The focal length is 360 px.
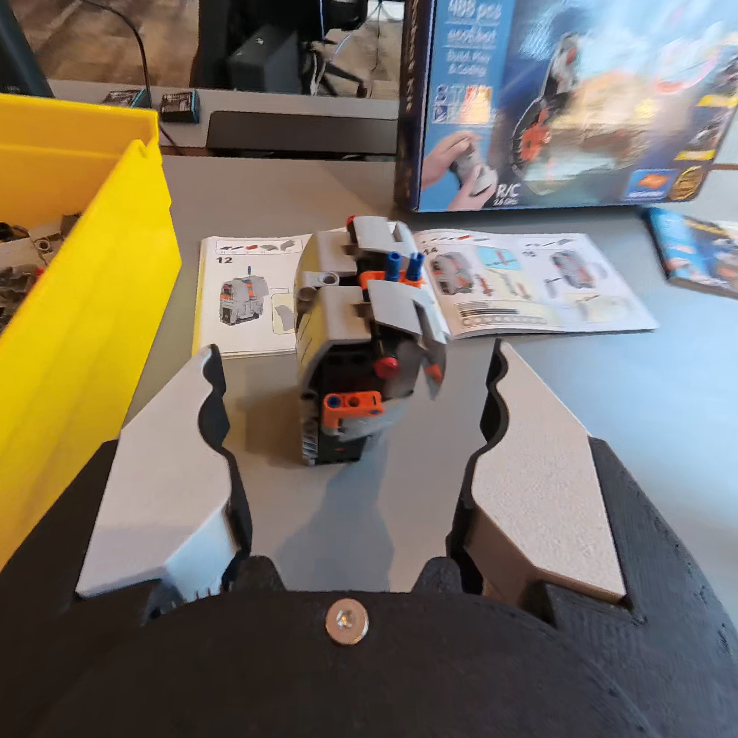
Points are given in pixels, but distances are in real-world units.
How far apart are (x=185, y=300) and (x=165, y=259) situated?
0.030 m

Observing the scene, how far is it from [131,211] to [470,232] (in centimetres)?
27.6

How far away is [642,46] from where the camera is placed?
0.299 meters

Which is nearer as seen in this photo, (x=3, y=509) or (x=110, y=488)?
(x=110, y=488)

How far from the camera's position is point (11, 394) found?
11.4 cm

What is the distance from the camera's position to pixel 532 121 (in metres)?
0.307

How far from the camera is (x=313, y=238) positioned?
14.7 centimetres

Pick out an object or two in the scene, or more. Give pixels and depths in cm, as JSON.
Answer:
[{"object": "grey table", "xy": [624, 406], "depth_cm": 25.5}, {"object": "kit box", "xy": [578, 83], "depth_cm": 30.1}, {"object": "open instruction booklet", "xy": [532, 281], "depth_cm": 31.6}]

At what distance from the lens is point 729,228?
411 mm

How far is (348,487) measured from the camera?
0.198 m

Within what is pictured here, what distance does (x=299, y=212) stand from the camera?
337 millimetres

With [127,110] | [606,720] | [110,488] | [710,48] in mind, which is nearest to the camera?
[606,720]

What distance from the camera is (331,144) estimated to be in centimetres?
42.1

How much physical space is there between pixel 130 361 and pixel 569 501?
0.222m

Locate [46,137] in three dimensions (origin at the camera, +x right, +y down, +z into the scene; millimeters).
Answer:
(-192, -137, 208)

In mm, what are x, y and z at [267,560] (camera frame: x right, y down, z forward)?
(-17, 32, 60)

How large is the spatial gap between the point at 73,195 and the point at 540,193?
0.377 m

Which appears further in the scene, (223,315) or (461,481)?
(223,315)
